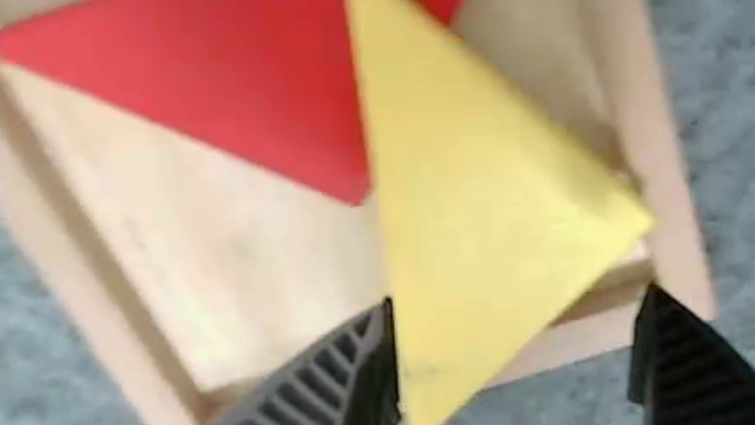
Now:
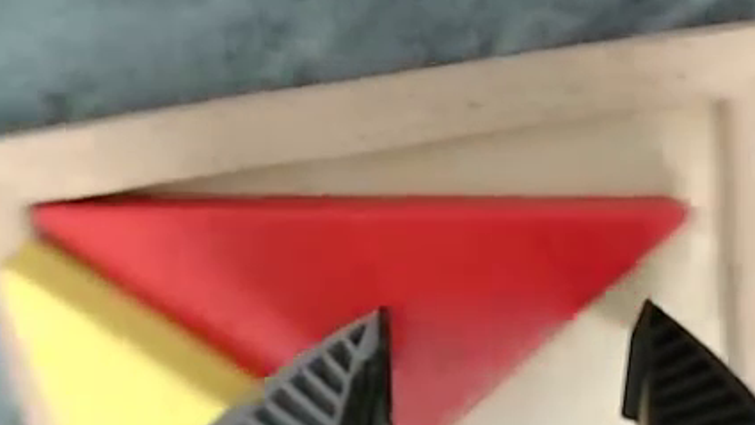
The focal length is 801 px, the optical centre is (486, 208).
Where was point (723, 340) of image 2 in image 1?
[556, 5]
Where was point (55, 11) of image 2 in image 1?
out of view
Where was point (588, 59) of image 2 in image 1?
out of view
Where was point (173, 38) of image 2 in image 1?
out of view
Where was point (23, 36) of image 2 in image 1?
out of view
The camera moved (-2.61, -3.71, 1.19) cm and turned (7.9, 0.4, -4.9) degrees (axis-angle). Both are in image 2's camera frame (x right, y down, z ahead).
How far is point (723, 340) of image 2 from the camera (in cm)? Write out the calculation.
Same point in image 1: (556, 5)
Lens distortion: small
Corrected for the turn = (556, 5) rotated by (-7.9, -0.4, 4.9) degrees = (561, 125)
Parallax in y = 125 - 340 = -215 px
Pixels from centre = 125 - 208 = -83 px
Depth = (focal length * move down - pixels from centre * move ahead) / parallax = (801 * (-3.71) - (-83) * 1.19) / (-215) = (-2971.71 - (-98.77)) / (-215) = -2872.94 / (-215) = 13.4 cm
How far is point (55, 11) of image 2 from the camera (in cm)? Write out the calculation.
Same point in image 1: out of view, so can't triangulate
Estimated depth ≈ 11.7 cm
